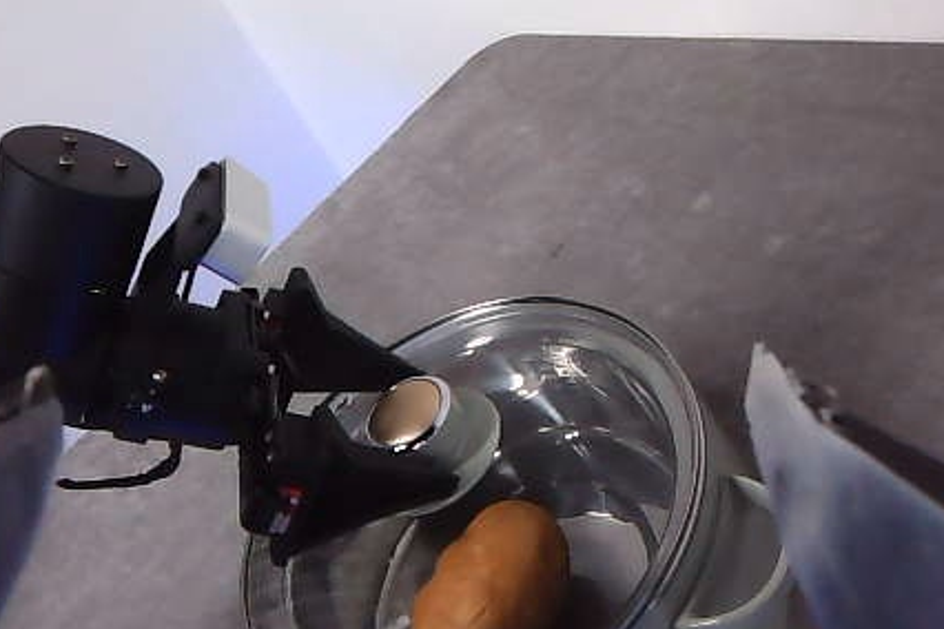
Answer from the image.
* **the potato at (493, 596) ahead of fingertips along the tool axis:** 25.5 centimeters.
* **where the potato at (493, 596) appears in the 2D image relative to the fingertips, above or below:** Below.
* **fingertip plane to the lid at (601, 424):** 34.2 centimeters.
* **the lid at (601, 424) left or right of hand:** Right.
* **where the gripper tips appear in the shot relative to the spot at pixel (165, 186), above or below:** Below.
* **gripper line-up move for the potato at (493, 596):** 3.7 centimeters to the right, 26.8 centimeters down.
